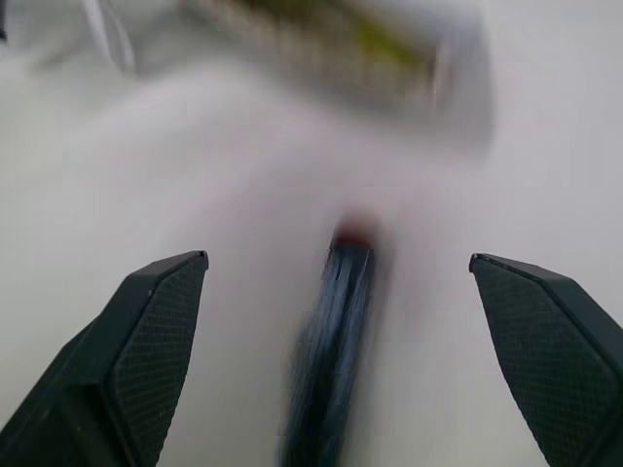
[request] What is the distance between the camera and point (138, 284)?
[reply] 2.9 in
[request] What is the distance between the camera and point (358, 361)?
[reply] 5.2 in
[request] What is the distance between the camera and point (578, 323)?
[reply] 2.5 in
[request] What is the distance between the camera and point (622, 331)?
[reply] 2.5 in
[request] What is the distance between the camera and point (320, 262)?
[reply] 5.9 in
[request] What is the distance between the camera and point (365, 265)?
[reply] 5.6 in
